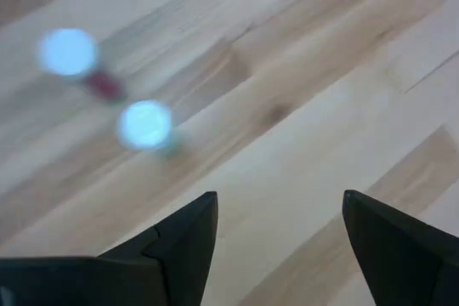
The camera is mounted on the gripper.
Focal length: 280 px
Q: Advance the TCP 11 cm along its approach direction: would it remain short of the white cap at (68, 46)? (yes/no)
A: No.
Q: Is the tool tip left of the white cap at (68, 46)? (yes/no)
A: No.
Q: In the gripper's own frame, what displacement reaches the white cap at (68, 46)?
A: Left by 11.0 cm; up by 6.1 cm; forward by 5.9 cm.
